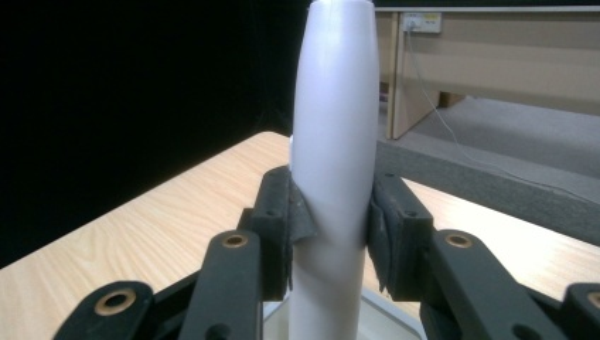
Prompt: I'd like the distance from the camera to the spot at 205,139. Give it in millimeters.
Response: About 1065 mm from the camera.

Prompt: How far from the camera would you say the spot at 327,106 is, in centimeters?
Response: About 8.3 cm.

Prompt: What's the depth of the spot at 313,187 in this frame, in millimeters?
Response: I'd say 89 mm.

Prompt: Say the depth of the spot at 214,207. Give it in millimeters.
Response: Approximately 430 mm.

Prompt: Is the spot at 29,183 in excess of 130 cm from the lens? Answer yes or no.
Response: no

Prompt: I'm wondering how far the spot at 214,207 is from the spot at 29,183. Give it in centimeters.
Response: Roughly 58.9 cm.

